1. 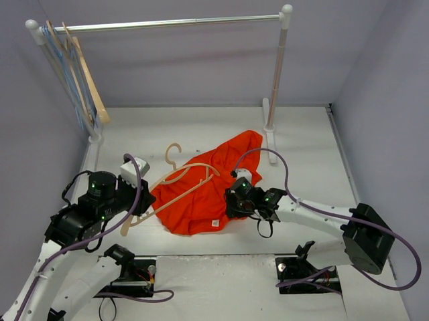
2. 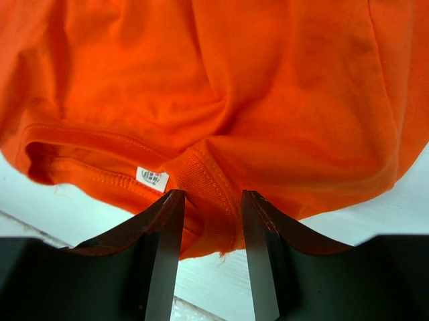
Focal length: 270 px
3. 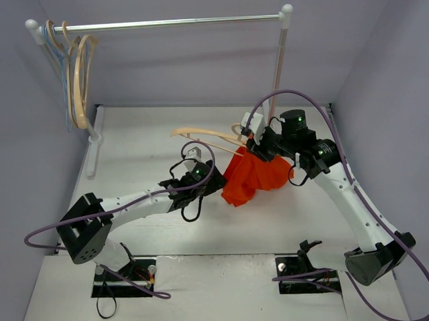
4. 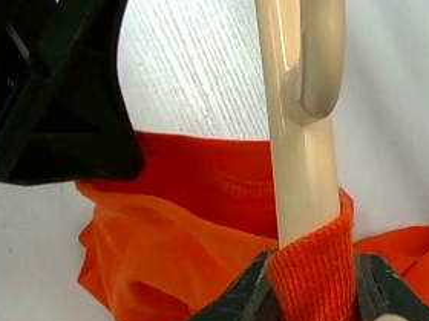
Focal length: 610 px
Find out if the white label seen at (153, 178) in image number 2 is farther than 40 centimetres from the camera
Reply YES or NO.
NO
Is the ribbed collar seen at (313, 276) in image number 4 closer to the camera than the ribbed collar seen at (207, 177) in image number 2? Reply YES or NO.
YES
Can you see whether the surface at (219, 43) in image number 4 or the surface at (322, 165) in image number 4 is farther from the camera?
the surface at (219, 43) in image number 4
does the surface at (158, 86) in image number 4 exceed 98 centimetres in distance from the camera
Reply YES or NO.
NO
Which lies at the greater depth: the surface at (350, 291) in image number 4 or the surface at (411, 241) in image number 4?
the surface at (411, 241) in image number 4
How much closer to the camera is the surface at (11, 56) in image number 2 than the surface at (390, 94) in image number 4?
28.3 centimetres
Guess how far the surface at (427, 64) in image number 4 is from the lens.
~47.5 centimetres
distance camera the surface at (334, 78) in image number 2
~13.7 centimetres
